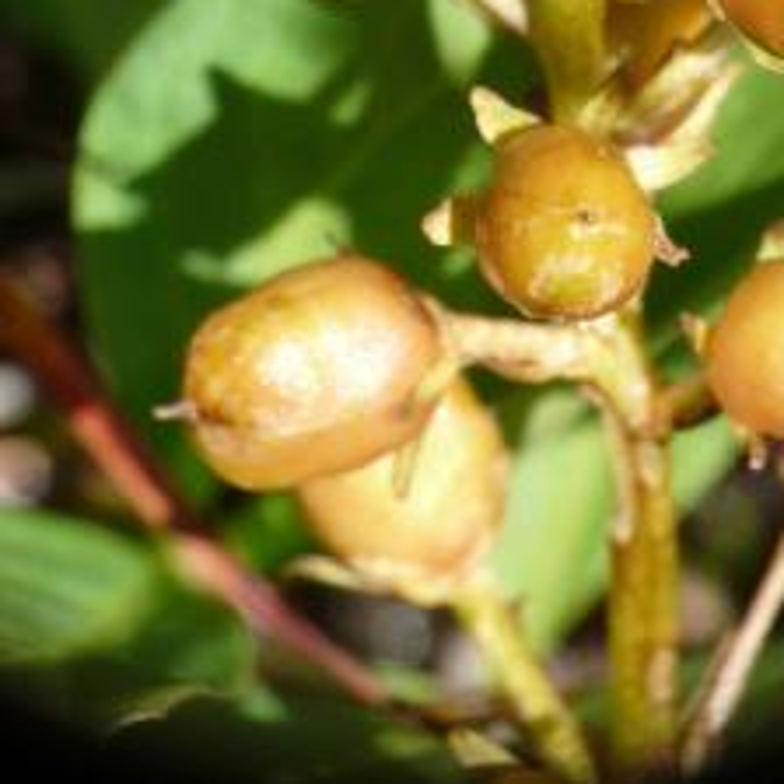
Of the two, the green leaf at (264, 152) and the spot at (8, 453), the farther is the spot at (8, 453).
Looking through the camera, the fruit stalk at (642, 603) is about 6.0 in away.
Of the spot at (561, 162) and the spot at (141, 176), the camera is closer to the spot at (561, 162).
The segment joining the fruit stalk at (642, 603) and the green leaf at (264, 152) has a length of 1.1 in.
In the real scene, the spot at (561, 162) and the spot at (8, 453) are separated by 2.9 in, point to point.
The camera is separated from the spot at (456, 334) by 5.7 in.
The distance of the spot at (141, 176) from the spot at (456, 334) is about 1.1 in.
